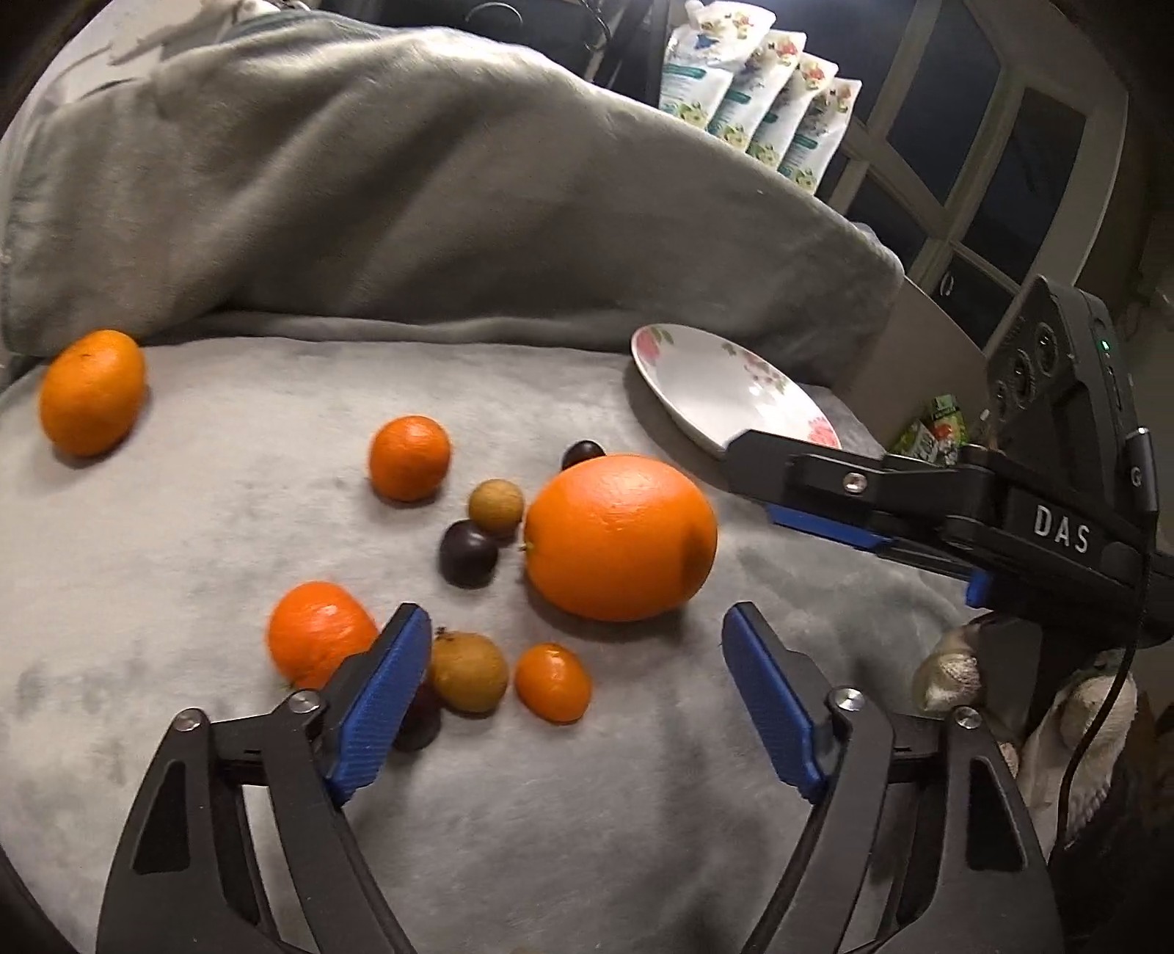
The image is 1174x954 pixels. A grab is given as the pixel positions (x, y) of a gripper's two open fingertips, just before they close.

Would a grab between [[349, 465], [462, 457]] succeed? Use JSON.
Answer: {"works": true}

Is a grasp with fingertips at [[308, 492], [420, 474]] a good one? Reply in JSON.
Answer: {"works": false, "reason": "finger_hits_object"}

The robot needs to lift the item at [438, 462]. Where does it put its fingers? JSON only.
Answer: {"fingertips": [[360, 490], [453, 459]]}

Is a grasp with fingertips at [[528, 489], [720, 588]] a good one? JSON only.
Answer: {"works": true}

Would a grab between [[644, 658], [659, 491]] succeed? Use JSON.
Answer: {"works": true}

